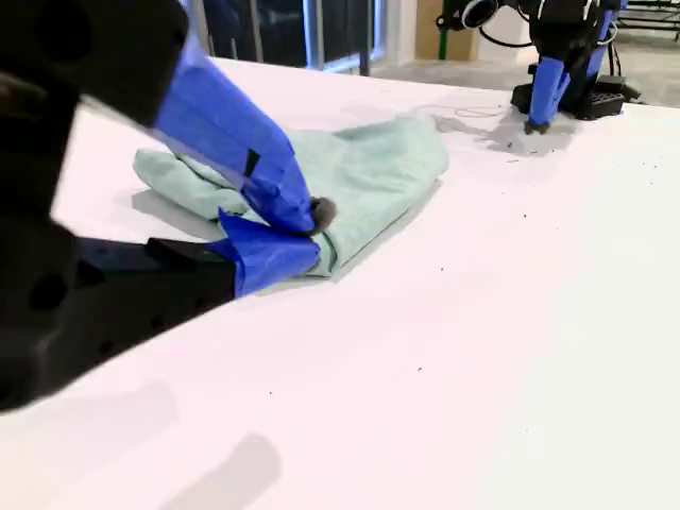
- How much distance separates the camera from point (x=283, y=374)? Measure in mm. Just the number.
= 134
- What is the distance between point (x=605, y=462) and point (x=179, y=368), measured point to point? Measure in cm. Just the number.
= 12.8
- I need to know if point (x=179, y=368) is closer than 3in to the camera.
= nope
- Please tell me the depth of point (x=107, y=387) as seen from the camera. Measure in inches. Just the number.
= 5.2
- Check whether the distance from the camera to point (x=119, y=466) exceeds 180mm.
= nope
